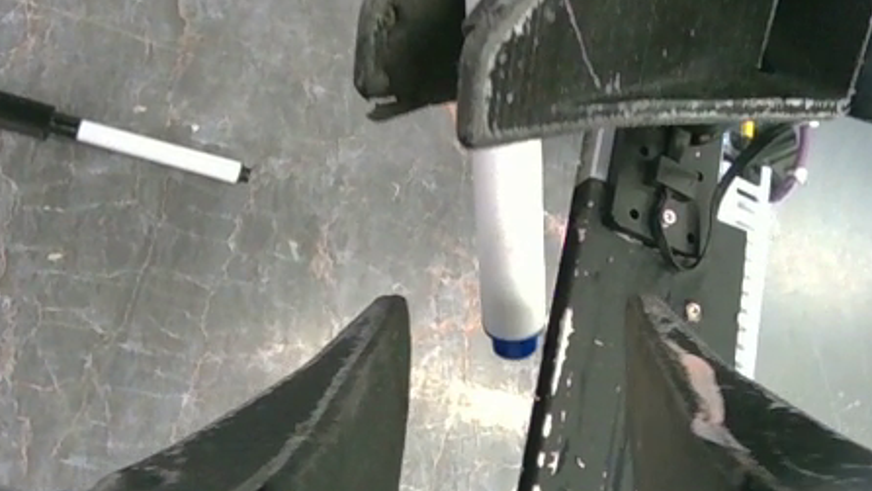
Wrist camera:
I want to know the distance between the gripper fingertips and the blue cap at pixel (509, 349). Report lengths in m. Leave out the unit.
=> 0.021
